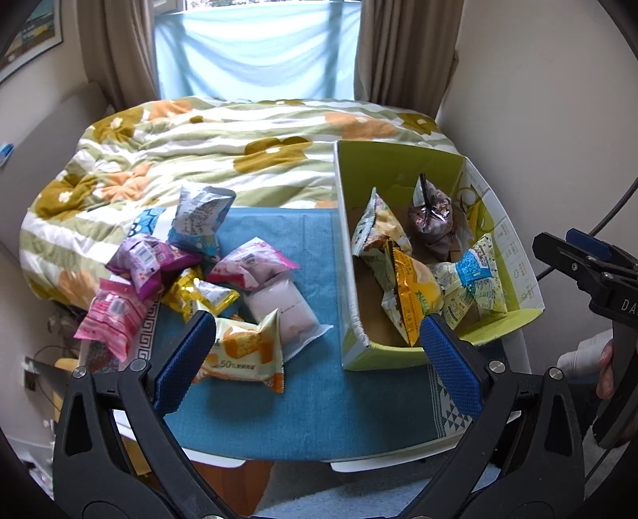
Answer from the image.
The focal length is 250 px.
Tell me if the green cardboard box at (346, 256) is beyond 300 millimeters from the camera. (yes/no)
no
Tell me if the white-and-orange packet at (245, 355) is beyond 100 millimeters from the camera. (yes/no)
yes
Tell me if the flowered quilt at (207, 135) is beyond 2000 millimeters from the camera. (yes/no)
no
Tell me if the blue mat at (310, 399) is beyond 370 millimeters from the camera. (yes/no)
no
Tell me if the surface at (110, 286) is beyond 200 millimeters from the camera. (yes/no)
yes
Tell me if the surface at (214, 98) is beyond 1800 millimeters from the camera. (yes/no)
no
